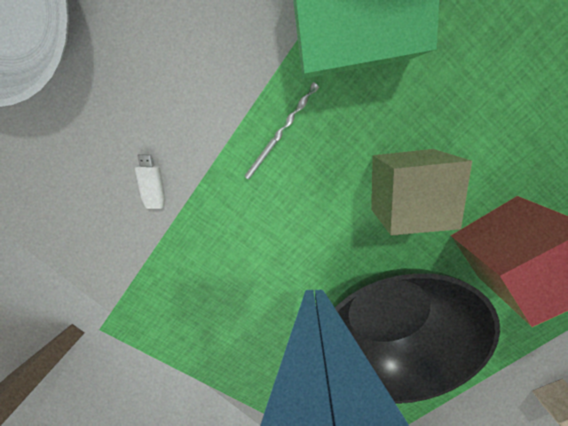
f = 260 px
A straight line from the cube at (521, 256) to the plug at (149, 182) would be 20.7 cm long.
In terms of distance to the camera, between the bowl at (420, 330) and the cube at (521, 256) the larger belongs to the bowl.
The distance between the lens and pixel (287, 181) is 16.0 cm.
